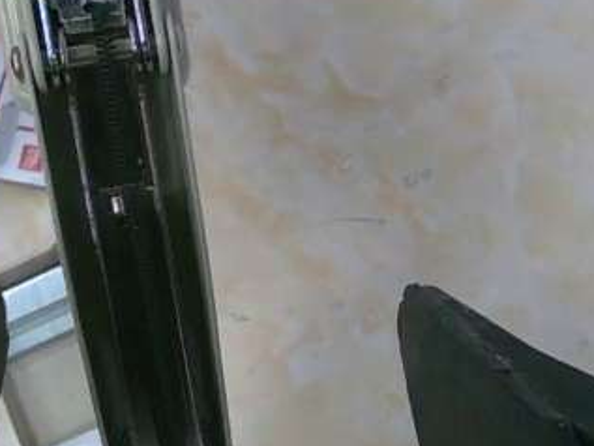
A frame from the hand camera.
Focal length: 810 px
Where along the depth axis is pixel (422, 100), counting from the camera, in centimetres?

Looking through the camera, pixel (422, 100) is about 30.4 centimetres away.

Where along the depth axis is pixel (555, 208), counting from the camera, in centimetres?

Looking through the camera, pixel (555, 208) is about 29.1 centimetres away.

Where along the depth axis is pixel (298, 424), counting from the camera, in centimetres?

Looking through the camera, pixel (298, 424) is about 28.1 centimetres away.

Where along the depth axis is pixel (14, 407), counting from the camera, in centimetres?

Looking through the camera, pixel (14, 407) is about 28.4 centimetres away.

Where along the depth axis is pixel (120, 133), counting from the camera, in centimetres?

Looking through the camera, pixel (120, 133) is about 11.4 centimetres away.

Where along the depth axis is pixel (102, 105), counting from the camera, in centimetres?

Looking through the camera, pixel (102, 105) is about 11.3 centimetres away.

